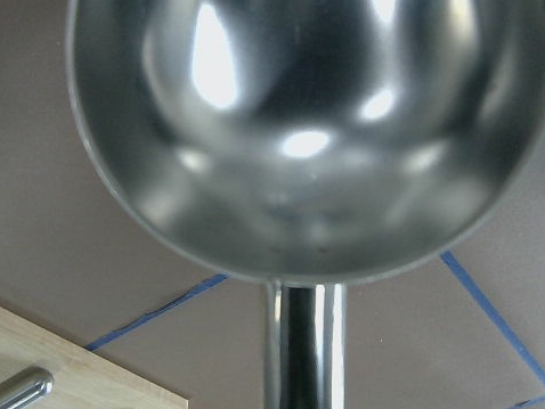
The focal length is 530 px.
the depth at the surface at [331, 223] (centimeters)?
12.8 centimeters.
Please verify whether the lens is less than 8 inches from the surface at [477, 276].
No.
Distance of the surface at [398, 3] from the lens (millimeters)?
138 millimeters.
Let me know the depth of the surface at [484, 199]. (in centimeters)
13.8 centimeters.
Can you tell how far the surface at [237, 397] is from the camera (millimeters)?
602 millimeters.
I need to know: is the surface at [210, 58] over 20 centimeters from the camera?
No.
